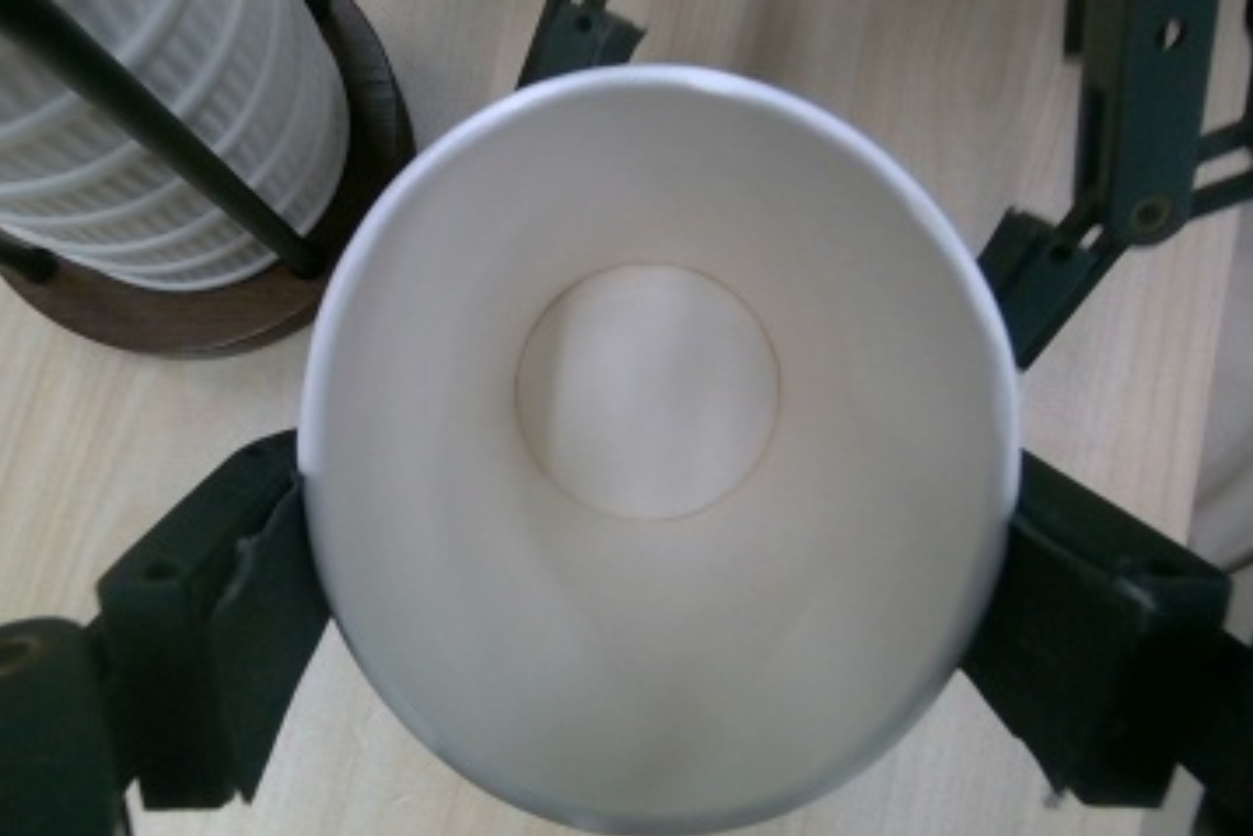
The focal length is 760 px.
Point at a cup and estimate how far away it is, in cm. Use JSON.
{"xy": [645, 383], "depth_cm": 14.6}
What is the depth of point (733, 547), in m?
0.12
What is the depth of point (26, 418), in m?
0.19
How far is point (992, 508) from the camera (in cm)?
7.7
